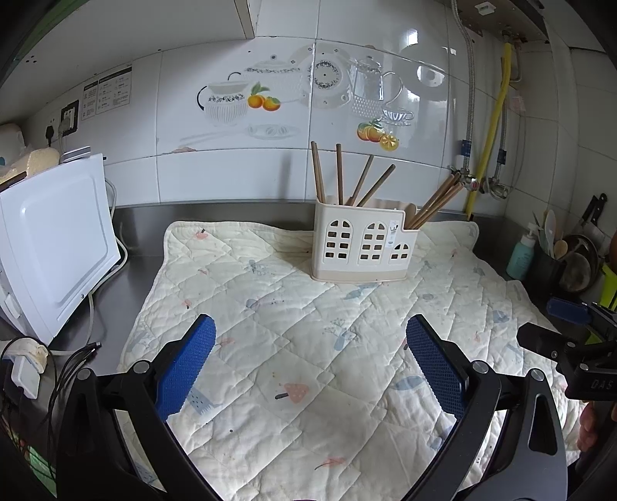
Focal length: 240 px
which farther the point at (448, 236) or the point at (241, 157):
The point at (448, 236).
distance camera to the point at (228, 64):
34.4 centimetres.
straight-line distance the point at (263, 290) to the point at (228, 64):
44.4 centimetres.
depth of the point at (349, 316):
34.6 centimetres.
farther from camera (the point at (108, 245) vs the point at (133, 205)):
The point at (133, 205).
